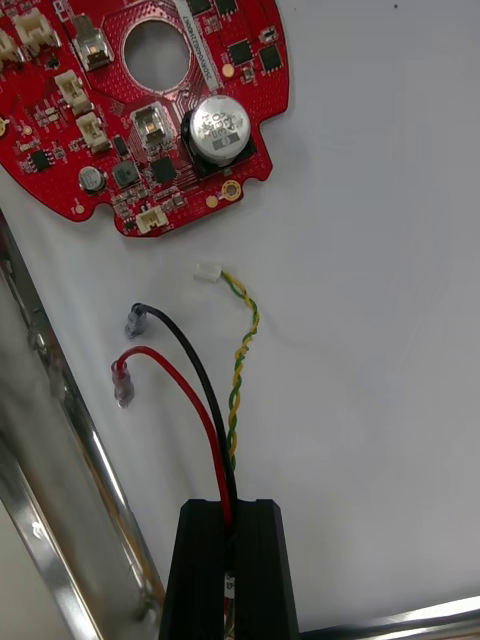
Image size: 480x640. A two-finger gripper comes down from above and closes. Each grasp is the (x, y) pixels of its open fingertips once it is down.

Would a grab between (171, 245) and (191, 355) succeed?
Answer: No

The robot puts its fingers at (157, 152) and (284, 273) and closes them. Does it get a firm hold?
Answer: No

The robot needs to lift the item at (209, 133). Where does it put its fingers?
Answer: [[140, 113], [277, 167]]

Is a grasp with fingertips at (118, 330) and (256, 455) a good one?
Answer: Yes

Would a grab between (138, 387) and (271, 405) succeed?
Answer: Yes

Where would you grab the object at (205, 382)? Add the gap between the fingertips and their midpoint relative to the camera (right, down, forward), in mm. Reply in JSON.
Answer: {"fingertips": [[155, 403], [251, 370]], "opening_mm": 35, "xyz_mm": [-10, 23, 135]}

